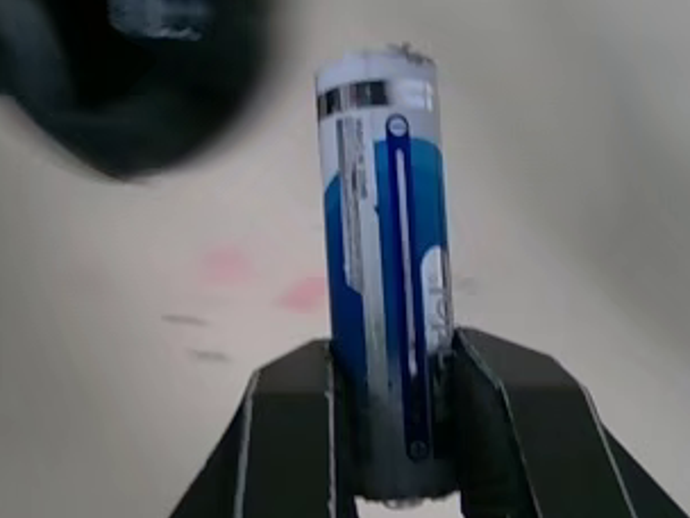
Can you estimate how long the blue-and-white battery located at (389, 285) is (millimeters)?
close to 46 millimeters
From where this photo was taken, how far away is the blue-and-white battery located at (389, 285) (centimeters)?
It's roughly 9.0 centimeters from the lens.
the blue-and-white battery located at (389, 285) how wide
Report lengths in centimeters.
I'd say 1.2 centimeters.
